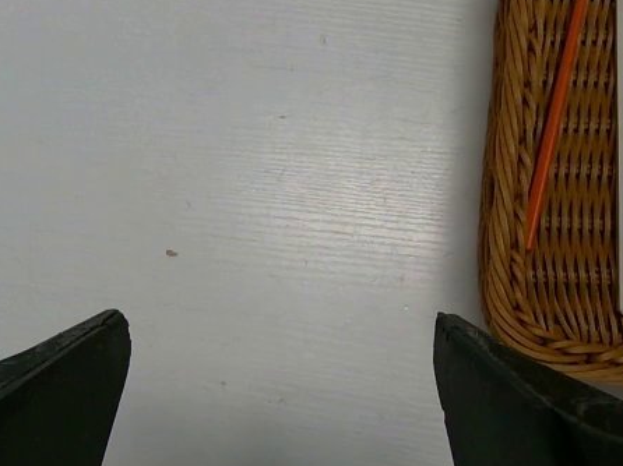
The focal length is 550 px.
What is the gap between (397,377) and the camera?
298 mm

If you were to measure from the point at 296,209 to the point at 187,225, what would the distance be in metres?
0.063

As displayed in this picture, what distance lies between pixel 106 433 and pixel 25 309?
0.711ft

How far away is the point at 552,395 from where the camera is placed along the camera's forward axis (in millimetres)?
87

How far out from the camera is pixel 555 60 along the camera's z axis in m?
0.307

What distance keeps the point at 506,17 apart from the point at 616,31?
0.253 feet

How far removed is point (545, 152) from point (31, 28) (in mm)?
310

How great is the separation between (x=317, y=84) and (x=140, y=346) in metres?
0.182

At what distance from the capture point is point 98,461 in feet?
0.409

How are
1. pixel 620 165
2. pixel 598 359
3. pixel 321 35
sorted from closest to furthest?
pixel 598 359, pixel 620 165, pixel 321 35

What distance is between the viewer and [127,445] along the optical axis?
29.9 centimetres

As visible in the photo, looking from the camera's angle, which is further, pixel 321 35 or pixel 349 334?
pixel 321 35

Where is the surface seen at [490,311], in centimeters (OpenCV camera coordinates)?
(8.1, 3.6, 24.9)

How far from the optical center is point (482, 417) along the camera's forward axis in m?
0.107

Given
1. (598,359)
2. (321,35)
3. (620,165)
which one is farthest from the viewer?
(321,35)

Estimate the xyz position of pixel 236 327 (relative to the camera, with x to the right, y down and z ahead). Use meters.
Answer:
(-0.042, 0.053, 0.306)

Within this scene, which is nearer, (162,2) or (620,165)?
(620,165)

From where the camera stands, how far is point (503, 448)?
96mm

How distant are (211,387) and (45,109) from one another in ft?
0.635

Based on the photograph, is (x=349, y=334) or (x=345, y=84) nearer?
(x=349, y=334)

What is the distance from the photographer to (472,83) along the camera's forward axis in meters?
0.319

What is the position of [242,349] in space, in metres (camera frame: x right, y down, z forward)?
(-0.039, 0.065, 0.304)

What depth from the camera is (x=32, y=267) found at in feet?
1.036
